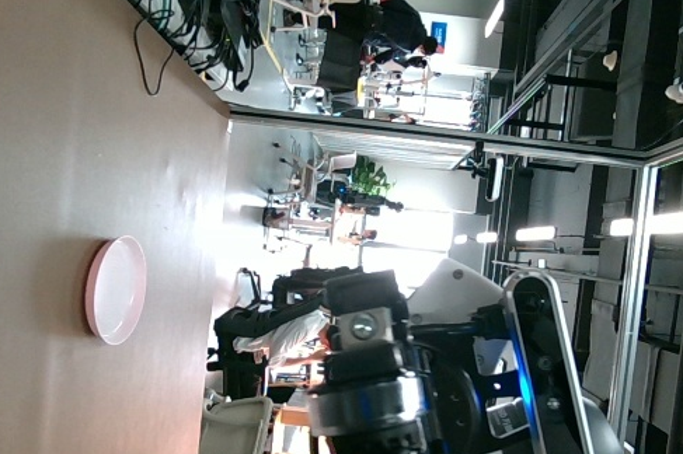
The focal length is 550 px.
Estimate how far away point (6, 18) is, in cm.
59.0
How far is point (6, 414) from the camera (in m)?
0.665
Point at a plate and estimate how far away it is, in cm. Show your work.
Position in the image: (115, 286)
Edge pixels: (109, 344), (121, 236)
Size in the image = √((121 - 109)² + (344 - 236)²) = 109 px
Actual size ≈ 17.9 cm
Distance = focal length × actual size / size in the image = 550 × 17.9 / 109 = 90.3 cm
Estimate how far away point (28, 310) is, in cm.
68.5
